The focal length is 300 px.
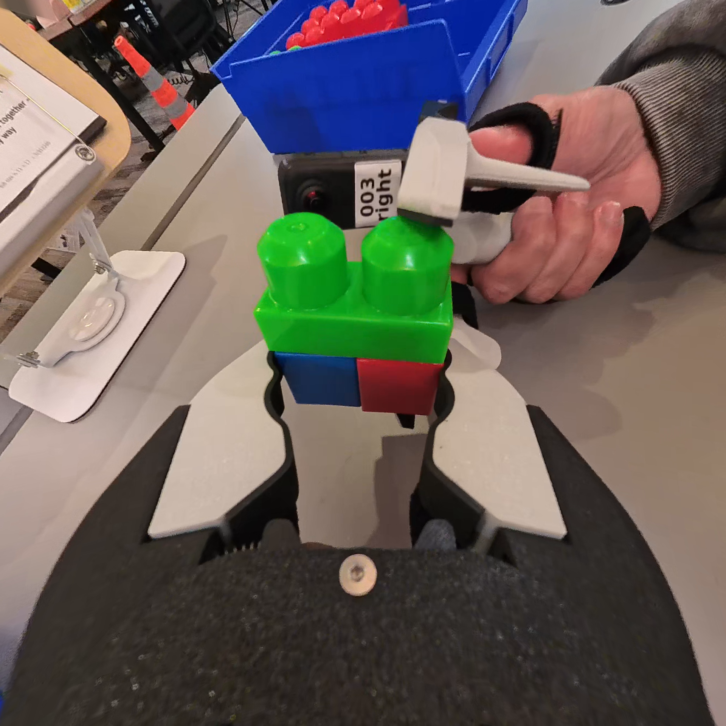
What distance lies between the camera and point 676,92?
147mm

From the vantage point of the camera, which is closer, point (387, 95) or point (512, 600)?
point (512, 600)

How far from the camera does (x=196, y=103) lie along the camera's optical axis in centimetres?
251.6

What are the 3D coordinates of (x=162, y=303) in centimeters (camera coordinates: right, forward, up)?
(-23.4, 35.5, 6.9)

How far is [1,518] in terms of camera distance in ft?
0.92

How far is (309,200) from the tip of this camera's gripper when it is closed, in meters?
0.11

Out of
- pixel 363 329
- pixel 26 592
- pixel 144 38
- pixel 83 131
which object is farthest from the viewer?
pixel 144 38

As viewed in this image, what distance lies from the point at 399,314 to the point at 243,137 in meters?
0.56

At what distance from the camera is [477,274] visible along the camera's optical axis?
0.17 m

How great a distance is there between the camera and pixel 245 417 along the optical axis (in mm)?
85

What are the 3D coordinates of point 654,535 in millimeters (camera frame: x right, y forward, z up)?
(141, 147, -83)

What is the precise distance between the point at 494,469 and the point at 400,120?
365mm

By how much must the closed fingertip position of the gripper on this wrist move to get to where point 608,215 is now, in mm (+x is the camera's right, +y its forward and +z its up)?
(120, 5, 62)

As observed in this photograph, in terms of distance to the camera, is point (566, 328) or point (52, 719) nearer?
point (52, 719)

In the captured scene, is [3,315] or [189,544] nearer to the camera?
[189,544]

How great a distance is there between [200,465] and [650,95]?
0.25 meters

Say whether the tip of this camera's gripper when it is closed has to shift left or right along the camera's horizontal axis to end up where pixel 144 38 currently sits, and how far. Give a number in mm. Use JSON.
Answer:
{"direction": "left", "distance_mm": 1450}

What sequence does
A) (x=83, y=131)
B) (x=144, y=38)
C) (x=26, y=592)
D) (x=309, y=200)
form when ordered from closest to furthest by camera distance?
(x=309, y=200) < (x=26, y=592) < (x=83, y=131) < (x=144, y=38)

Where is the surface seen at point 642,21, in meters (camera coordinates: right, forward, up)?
(0.291, 0.317, 0.355)

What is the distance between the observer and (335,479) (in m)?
0.20

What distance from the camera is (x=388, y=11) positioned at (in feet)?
1.19

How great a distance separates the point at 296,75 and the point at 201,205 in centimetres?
21.3

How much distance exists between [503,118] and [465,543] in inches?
6.58

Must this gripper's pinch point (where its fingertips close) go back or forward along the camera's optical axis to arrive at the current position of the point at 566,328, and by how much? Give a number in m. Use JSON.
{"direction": "forward", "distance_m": 0.060}

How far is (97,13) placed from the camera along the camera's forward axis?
172.1 centimetres

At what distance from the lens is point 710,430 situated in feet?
0.52

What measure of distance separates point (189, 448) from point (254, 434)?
0.01 meters
